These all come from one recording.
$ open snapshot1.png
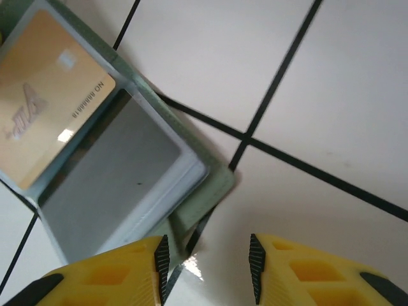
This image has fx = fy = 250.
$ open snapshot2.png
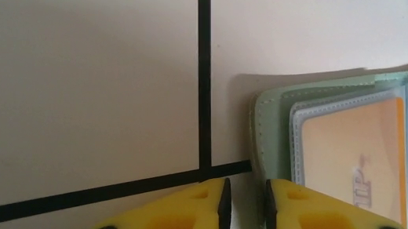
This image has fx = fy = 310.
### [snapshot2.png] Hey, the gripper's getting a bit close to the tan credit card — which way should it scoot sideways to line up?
Right.

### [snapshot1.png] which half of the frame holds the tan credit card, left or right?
Left.

